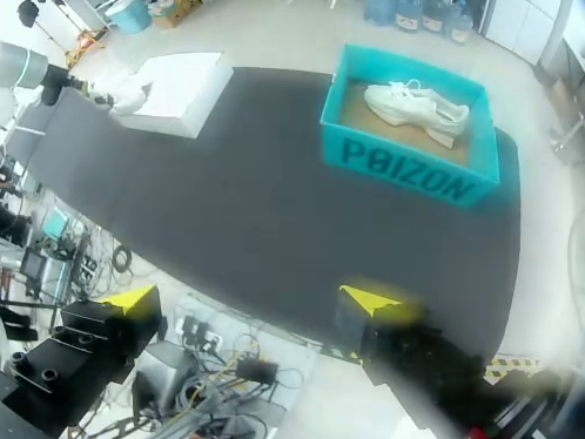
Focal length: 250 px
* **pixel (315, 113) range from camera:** 63.9 cm.
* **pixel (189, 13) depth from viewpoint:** 219.0 cm.
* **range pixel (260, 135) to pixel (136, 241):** 46.8 cm.
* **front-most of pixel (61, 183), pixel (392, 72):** Pixel (392, 72).
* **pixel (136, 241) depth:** 61.5 cm.
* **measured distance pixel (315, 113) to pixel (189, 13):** 313.6 cm.
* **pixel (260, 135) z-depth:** 64.2 cm.
